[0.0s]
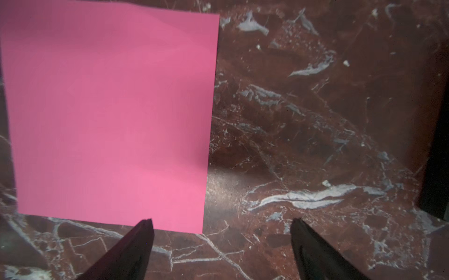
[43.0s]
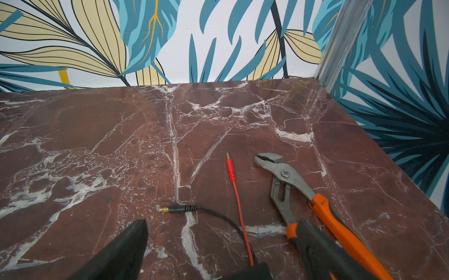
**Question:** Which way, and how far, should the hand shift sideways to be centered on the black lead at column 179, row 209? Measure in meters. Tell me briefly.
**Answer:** 0.051 m to the left, roughly.

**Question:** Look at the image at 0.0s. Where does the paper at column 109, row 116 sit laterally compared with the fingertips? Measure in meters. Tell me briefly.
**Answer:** 0.104 m to the left.

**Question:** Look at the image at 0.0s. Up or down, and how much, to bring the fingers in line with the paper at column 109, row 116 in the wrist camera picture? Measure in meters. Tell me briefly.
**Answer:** Shift 0.039 m up to line up.

